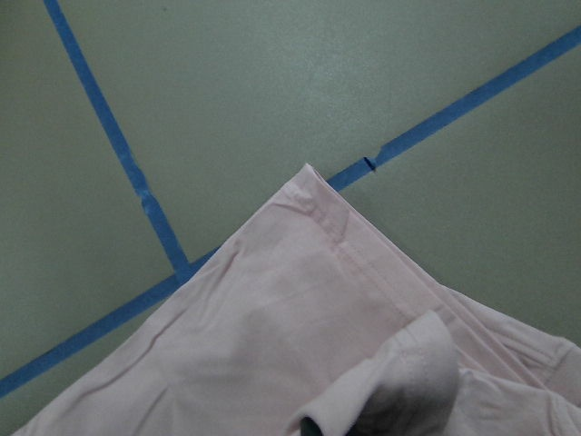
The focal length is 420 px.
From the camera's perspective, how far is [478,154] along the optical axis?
0.238 meters

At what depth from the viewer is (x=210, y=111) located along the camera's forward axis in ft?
0.901

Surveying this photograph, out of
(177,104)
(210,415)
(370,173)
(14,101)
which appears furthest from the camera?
(14,101)

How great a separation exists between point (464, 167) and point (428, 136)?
0.027 m

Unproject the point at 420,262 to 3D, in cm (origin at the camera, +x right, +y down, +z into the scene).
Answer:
(6.9, 2.5, 22.5)

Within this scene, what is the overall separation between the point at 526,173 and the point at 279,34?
178mm

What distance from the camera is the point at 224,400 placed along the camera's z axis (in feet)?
0.718

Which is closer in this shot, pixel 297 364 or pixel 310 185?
pixel 297 364

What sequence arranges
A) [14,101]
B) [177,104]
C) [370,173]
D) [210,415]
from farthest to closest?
[14,101], [177,104], [370,173], [210,415]

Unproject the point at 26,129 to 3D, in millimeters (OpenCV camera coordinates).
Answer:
(-187, -61, 295)

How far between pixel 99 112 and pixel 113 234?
0.300 ft

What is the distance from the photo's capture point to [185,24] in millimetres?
300

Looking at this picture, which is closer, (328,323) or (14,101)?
(328,323)

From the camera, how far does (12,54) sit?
0.319 meters

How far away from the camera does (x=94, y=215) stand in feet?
0.868

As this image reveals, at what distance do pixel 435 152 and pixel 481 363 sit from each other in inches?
4.56

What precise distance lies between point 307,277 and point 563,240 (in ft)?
0.444

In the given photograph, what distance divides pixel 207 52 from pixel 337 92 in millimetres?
97

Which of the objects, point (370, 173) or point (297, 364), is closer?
point (297, 364)

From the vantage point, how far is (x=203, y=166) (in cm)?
26.3

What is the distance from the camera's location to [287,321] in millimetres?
226

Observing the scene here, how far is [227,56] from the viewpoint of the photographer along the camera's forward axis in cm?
28.6

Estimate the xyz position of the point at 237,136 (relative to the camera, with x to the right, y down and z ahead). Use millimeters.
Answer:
(-34, -51, 266)
